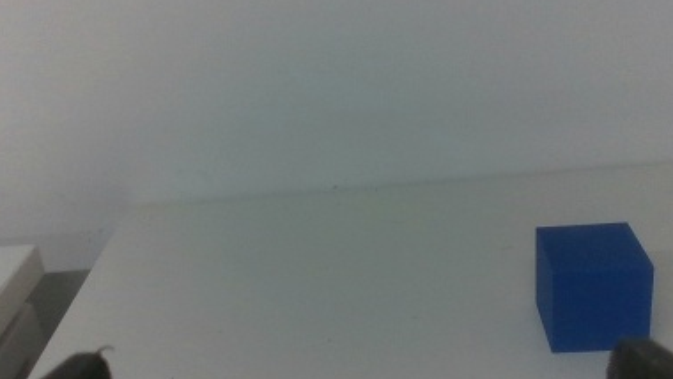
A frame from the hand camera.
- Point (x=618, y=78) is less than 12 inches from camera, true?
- no
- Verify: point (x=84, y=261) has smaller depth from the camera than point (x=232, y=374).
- no
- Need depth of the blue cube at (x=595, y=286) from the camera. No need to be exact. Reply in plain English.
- In this image, the depth of the blue cube at (x=595, y=286) is roughly 16 inches.
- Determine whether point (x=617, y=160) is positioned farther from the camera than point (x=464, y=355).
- yes
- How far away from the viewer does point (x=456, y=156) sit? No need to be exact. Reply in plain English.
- The z-distance from the camera to point (x=456, y=156) is 25 inches.
